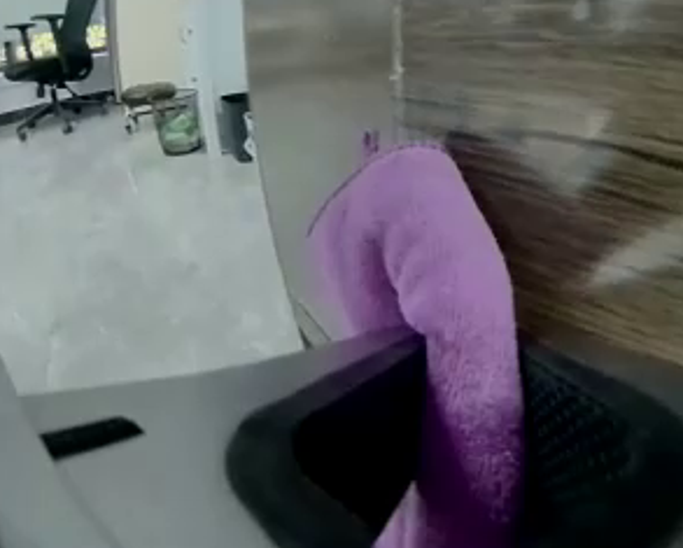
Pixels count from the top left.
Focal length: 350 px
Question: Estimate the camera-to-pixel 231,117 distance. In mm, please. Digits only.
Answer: 1523

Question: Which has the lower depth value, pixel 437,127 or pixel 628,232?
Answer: pixel 628,232

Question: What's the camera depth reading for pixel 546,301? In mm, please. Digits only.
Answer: 99

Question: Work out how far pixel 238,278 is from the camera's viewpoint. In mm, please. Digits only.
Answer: 1029

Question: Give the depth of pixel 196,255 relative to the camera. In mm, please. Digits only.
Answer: 1143

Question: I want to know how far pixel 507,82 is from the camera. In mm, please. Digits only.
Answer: 76

